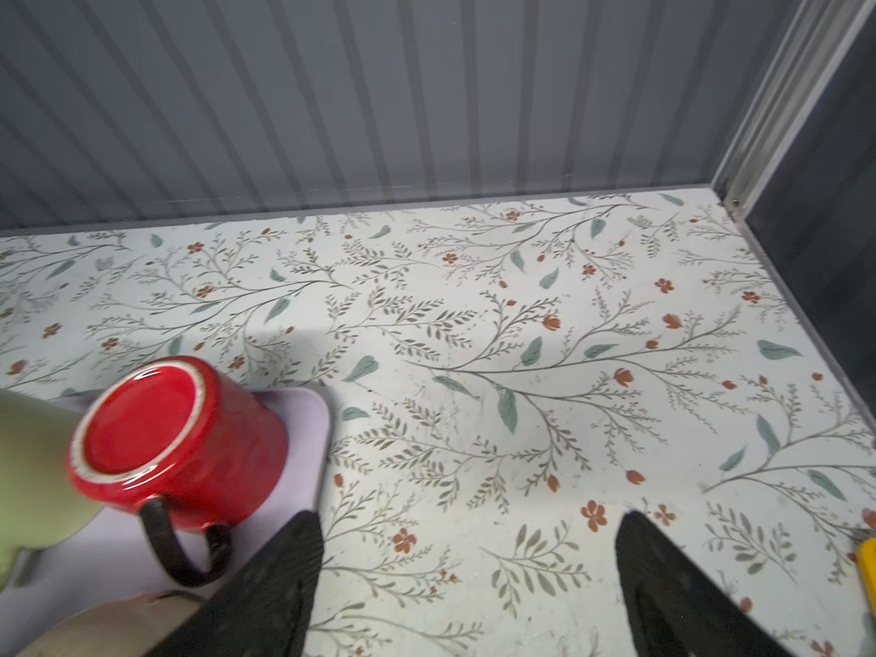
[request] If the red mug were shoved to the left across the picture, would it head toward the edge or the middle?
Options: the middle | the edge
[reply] the edge
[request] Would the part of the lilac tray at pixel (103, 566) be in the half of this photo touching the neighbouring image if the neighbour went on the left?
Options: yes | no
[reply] yes
